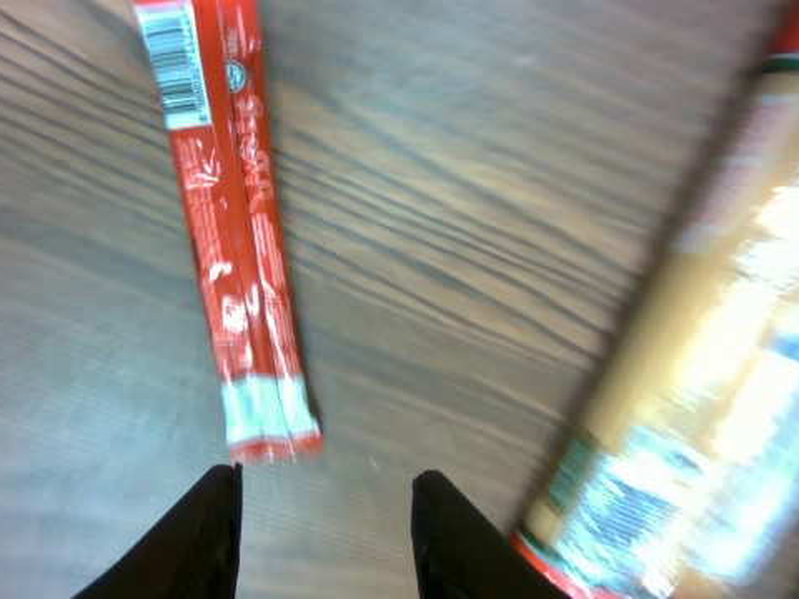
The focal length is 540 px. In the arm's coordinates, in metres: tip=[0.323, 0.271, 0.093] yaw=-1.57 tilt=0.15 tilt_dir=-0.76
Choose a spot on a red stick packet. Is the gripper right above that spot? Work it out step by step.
Red stick packet: at (193, 30)
Where the gripper would land: (303, 311)
Error right in the picture ≈ -0.030 m
Error up in the picture ≈ 0.086 m
Picture right, in the arm's axes = (cos(yaw), sin(yaw)) = (cos(-1.57), sin(-1.57)) = (0.001, -1.000)
Picture up, in the arm's axes = (-sin(yaw), cos(yaw)) = (1.000, 0.001)
Move = error right · picture right + error up · picture up = -0.030 · (0.001, -1.000) + 0.086 · (1.000, 0.001) = (0.086, 0.030) m
Target = tip + move = (0.323, 0.271) + (0.086, 0.030) = (0.409, 0.301) m
Length of the move = √(0.086² + 0.030²) = 0.091 m
Lined up (within 0.02 m)? 0.091 ≥ 0.02, so no
